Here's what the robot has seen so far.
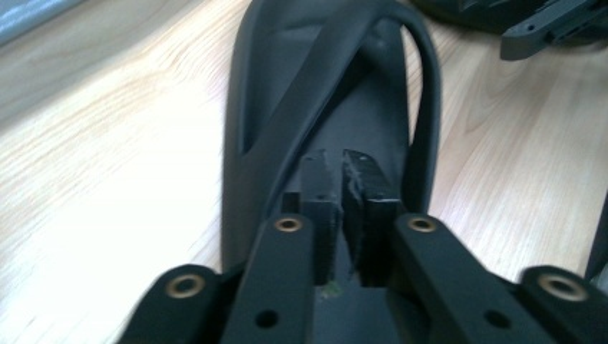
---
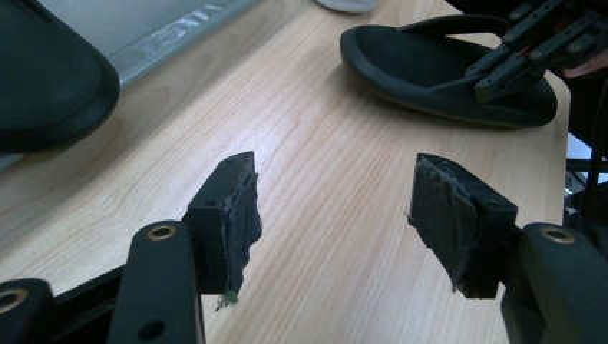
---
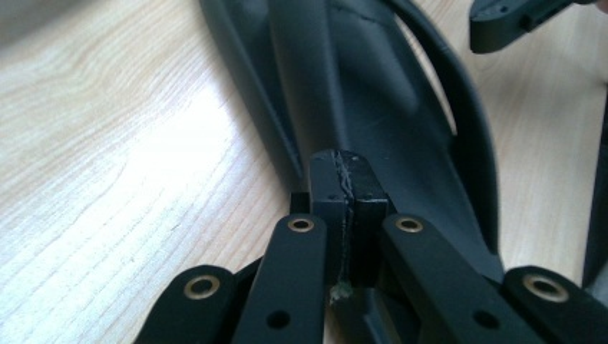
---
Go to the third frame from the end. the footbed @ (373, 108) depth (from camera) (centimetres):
20.1
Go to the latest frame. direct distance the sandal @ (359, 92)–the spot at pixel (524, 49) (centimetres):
19.0
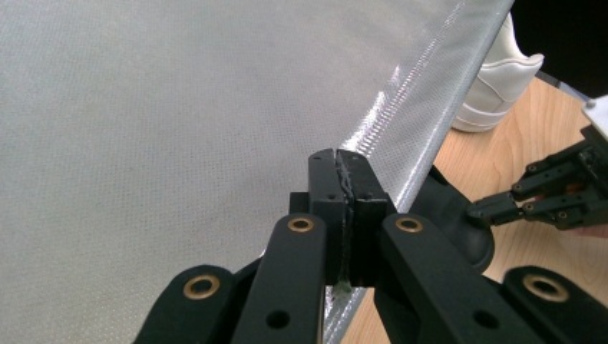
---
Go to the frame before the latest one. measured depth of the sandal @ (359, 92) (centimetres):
19.1
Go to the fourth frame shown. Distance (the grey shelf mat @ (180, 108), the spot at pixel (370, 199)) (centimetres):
9.7
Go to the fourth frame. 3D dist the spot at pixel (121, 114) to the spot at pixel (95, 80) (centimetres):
2.1
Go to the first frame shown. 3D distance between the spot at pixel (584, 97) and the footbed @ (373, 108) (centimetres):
23.4
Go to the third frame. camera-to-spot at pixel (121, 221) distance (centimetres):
12.7
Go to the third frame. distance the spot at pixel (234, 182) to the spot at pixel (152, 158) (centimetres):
3.8
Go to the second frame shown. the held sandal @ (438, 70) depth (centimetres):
29.1
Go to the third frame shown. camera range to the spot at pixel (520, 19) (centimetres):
13.1
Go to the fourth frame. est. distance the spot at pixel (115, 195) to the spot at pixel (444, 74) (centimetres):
15.2
